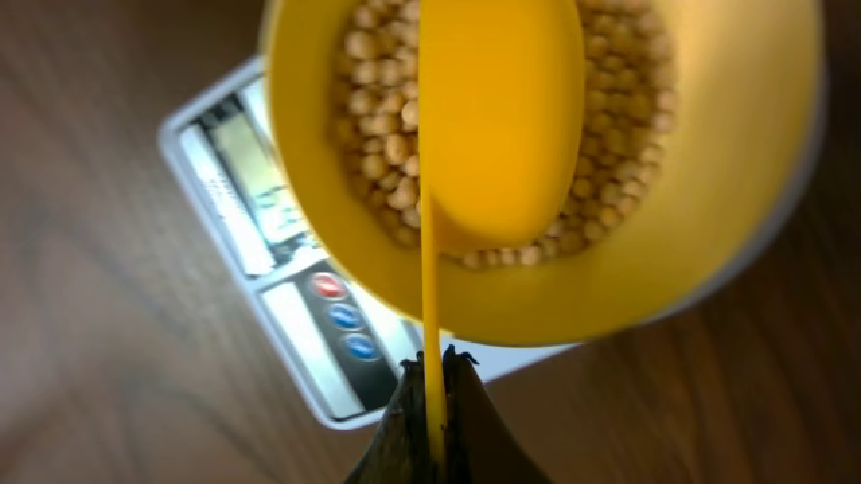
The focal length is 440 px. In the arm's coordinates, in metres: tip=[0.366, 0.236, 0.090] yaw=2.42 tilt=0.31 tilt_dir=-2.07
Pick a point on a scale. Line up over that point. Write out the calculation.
Scale: at (342, 340)
Going straight down, the gripper lands at: (443, 290)
Offset right in the picture ≈ -0.042 m
Offset up in the picture ≈ -0.018 m
Picture right, in the arm's axes = (cos(yaw), sin(yaw)) = (cos(2.42), sin(2.42)) = (-0.751, 0.661)
Picture up, in the arm's axes = (-sin(yaw), cos(yaw)) = (-0.661, -0.751)
Move = offset right · picture right + offset up · picture up = -0.042 · (-0.751, 0.661) + (-0.018) · (-0.661, -0.751) = (0.043, -0.014) m
Goal = tip + move = (0.366, 0.236) + (0.043, -0.014) = (0.409, 0.222) m
Distance to move = √(0.043² + (-0.014)²) = 0.045 m
Lined up already (within 0.02 m)? 0.045 ≥ 0.02, so no
